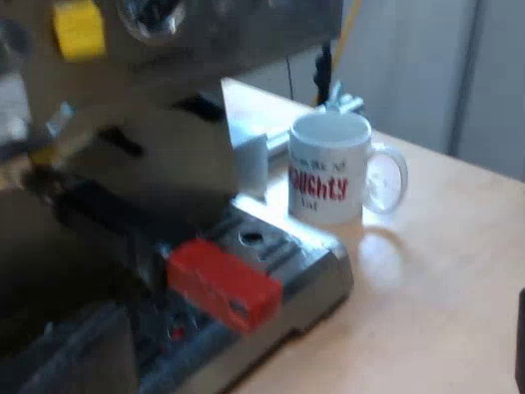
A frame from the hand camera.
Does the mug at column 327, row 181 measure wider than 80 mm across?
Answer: yes
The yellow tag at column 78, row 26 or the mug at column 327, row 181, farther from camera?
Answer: the mug
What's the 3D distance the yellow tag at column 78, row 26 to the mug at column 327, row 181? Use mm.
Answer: 355 mm
